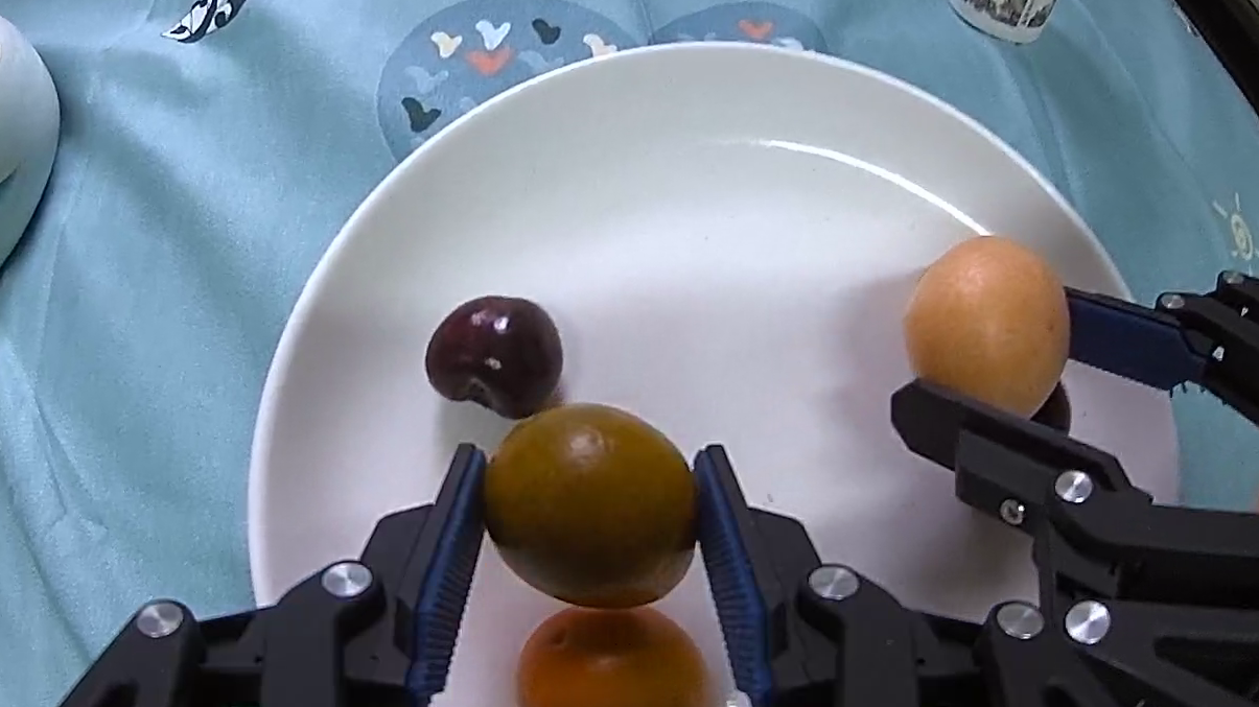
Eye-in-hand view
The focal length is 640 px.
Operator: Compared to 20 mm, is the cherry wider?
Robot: Yes
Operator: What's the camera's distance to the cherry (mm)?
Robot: 145 mm
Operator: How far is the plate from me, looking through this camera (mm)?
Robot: 186 mm
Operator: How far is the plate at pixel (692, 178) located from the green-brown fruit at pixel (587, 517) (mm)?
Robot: 115 mm
